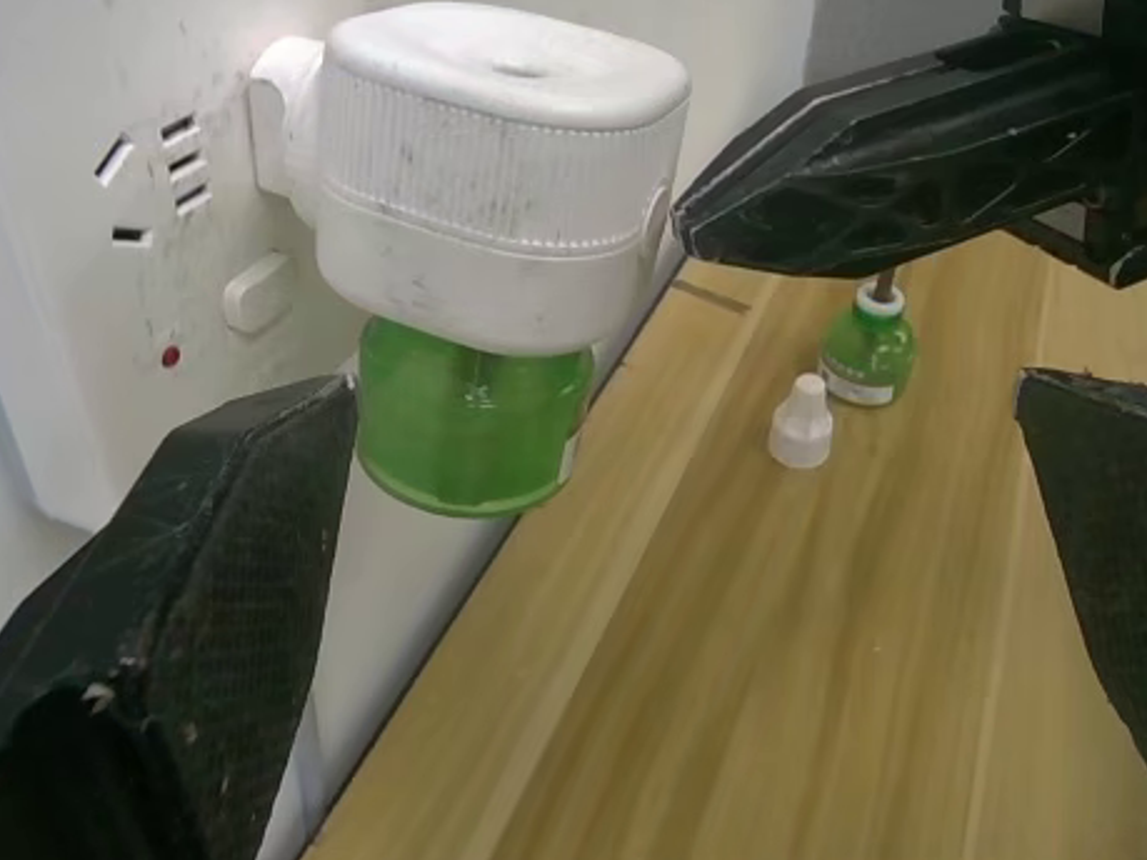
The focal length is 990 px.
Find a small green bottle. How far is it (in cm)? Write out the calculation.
Pixel: (868, 351)
Edges: (823, 343), (913, 343)
Apparent size = 913 - 823 = 90 px
Actual size ≈ 4.2 cm
Distance from the camera = focal length × actual size / apparent size = 990 × 4.2 / 90 = 46.2 cm
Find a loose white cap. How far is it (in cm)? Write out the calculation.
Pixel: (805, 421)
Edges: (800, 376), (800, 468)
Apparent size = 468 - 376 = 92 px
Actual size ≈ 4.2 cm
Distance from the camera = focal length × actual size / apparent size = 990 × 4.2 / 92 = 45.2 cm
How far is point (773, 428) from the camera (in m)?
0.44
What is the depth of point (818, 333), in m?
0.51
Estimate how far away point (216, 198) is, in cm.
16.6
